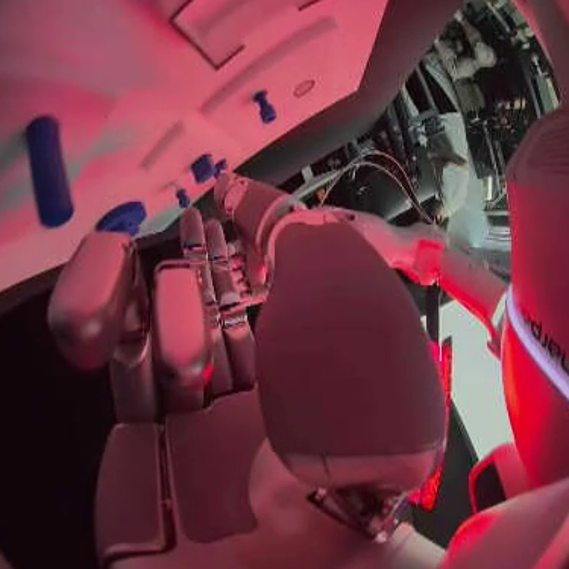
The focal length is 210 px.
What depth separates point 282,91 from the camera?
0.154 m

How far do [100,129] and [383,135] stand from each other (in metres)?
0.684

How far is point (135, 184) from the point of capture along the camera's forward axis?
0.157 m

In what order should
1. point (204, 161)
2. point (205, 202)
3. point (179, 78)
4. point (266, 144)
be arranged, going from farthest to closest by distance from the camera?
1. point (205, 202)
2. point (266, 144)
3. point (204, 161)
4. point (179, 78)

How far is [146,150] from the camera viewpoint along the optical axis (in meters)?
0.127

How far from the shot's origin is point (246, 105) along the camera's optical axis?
14.7cm

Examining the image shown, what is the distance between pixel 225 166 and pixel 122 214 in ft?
0.429

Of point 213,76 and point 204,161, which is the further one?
point 204,161

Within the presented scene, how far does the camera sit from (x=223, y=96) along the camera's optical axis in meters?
0.124

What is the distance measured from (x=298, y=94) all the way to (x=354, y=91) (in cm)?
12.6

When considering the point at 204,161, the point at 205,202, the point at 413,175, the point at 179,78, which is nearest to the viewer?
the point at 179,78

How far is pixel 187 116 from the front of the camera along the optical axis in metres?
0.123

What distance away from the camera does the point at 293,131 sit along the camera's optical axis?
280mm

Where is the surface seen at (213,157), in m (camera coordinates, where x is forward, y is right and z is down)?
(0.201, -0.078, -0.113)

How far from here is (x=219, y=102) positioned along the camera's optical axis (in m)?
0.127

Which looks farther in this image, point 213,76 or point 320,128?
point 320,128

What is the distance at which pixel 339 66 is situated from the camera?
156mm

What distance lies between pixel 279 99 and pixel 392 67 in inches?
7.37

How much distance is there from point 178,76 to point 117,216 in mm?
151

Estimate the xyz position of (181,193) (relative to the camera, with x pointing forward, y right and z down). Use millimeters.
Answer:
(213, -122, -86)

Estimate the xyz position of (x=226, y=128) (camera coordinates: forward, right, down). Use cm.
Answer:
(16.6, -5.3, -11.8)

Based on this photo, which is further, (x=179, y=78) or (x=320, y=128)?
(x=320, y=128)
